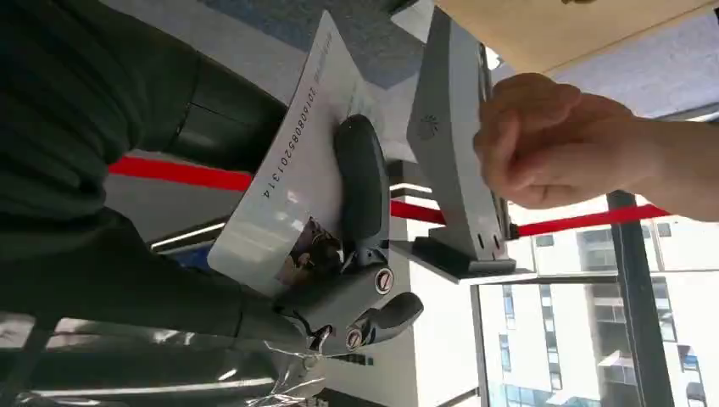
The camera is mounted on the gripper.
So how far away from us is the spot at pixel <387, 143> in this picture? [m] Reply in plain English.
Maybe 2.92 meters.

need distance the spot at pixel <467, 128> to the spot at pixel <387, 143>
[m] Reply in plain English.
1.64 meters

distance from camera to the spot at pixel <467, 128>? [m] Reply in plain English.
Somewhere near 1.31 meters.

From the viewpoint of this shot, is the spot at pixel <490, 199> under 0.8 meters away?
Nope

